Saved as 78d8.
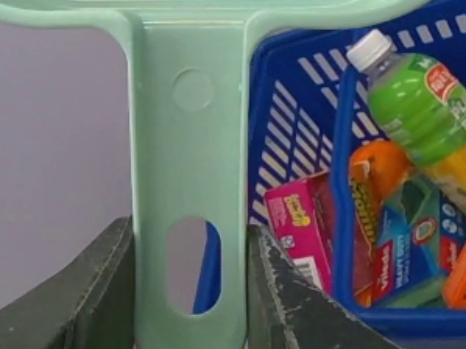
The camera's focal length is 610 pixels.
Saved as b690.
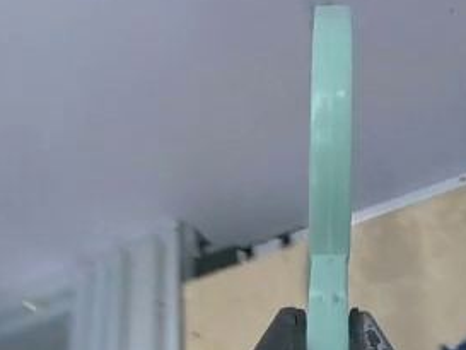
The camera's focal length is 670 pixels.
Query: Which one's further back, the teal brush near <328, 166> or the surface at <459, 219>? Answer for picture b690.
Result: the surface at <459, 219>
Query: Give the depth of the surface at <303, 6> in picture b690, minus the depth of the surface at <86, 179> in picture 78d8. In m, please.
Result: -0.196 m
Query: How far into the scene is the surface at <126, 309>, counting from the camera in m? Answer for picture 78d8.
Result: ~0.117 m
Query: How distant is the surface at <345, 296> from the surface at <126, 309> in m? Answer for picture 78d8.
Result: ~0.276 m
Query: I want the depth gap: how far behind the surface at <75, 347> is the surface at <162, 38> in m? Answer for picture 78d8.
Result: ~0.055 m
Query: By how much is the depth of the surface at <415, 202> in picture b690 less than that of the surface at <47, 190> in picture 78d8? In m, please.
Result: 0.088 m
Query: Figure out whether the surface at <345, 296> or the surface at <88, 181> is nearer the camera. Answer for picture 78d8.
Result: the surface at <345, 296>
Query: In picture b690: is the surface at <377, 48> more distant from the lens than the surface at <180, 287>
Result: no
